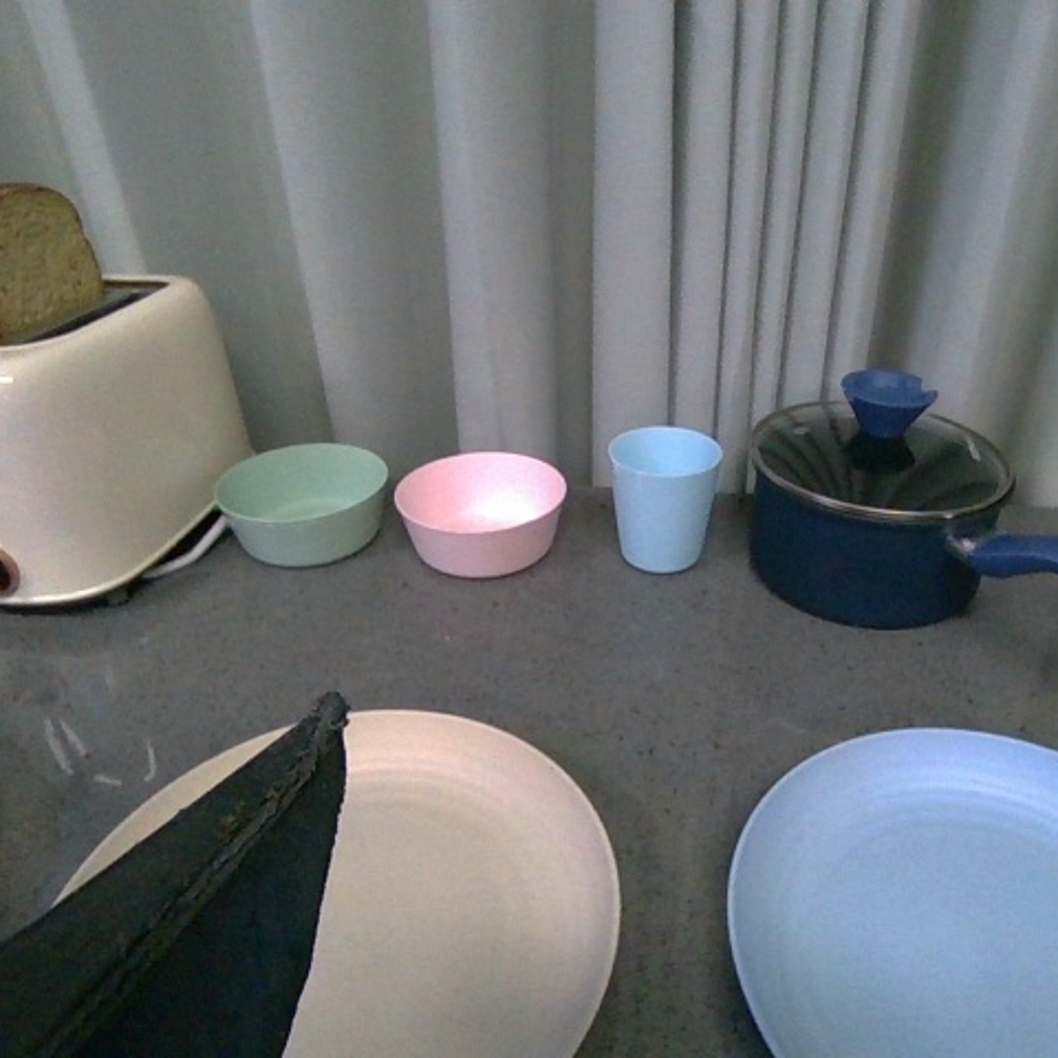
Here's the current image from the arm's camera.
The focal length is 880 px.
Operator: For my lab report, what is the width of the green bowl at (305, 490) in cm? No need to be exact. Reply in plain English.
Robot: The span of the green bowl at (305, 490) from edge to edge is 11 centimetres.
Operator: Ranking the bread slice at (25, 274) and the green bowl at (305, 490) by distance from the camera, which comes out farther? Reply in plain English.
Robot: Between the bread slice at (25, 274) and the green bowl at (305, 490), the more distant from the lens is the green bowl.
